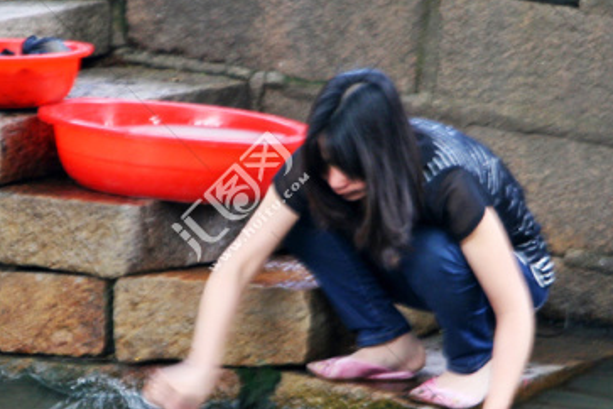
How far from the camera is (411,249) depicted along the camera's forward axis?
735cm

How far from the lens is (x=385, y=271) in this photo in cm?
774

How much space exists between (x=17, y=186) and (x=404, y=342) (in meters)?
1.25

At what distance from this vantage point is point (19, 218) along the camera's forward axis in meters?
8.38

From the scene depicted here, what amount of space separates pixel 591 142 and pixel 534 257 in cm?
123

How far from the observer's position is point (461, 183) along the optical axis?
23.5 ft

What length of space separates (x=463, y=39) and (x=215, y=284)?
1.95 m

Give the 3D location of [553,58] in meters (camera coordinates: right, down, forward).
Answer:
(0.72, -0.42, 8.92)

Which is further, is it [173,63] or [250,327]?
[173,63]

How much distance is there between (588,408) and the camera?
8089mm

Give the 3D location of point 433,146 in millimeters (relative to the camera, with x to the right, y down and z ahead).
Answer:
(302, -139, 7305)

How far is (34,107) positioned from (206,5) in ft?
4.08

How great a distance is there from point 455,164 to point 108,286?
4.70 ft

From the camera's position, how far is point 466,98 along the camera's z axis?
9184 mm

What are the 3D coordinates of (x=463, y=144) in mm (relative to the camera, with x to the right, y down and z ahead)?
(386, -147, 7537)

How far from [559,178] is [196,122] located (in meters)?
1.12

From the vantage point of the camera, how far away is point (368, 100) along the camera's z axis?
692cm

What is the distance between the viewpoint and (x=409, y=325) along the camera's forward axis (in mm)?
7950

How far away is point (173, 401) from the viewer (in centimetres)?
718

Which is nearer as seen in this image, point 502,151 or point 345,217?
point 345,217

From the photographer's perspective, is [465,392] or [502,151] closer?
[465,392]
